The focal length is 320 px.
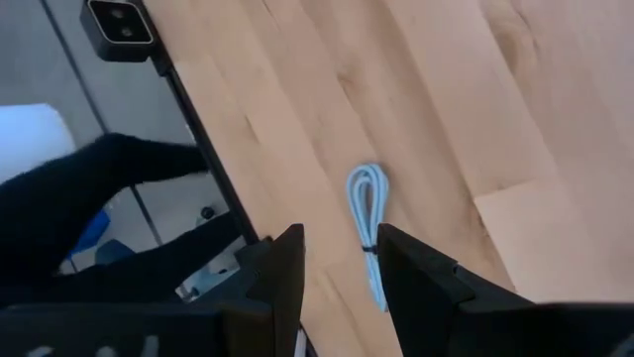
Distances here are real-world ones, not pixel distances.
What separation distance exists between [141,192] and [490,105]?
2.14m

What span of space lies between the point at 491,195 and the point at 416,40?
10.6cm

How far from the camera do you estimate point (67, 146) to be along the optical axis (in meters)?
2.25

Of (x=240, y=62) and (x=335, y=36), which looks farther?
(x=240, y=62)

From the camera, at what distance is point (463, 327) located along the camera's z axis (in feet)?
0.19

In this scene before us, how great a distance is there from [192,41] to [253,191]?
0.15m

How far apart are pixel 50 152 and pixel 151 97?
1094 millimetres

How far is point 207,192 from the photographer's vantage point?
1618mm

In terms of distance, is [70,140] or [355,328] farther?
[70,140]

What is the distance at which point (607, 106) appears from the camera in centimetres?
15.7

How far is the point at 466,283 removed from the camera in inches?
2.58

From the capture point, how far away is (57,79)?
217.7 cm

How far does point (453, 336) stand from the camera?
0.06 metres

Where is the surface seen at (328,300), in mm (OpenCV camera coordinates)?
(13, 108, 290)

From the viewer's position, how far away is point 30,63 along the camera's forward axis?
2334mm

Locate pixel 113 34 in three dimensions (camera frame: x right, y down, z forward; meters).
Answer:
(-0.177, -0.129, 0.280)

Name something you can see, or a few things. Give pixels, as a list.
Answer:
- pale blue cable (369, 230)
